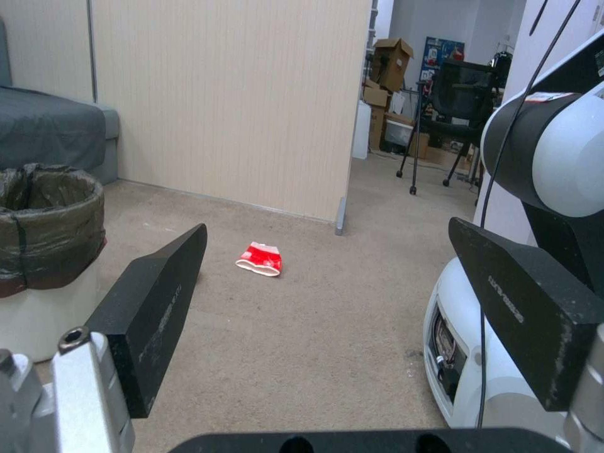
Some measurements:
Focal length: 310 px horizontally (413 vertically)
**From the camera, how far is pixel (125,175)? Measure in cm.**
~165.2 cm

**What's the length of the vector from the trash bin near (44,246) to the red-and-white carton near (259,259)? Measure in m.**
~0.632 m

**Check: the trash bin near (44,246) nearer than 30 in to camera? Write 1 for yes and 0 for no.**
1

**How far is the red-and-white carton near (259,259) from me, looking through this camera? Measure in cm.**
~110.9 cm

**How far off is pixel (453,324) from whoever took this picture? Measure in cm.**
~65.1 cm

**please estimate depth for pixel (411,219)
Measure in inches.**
~74.1 in

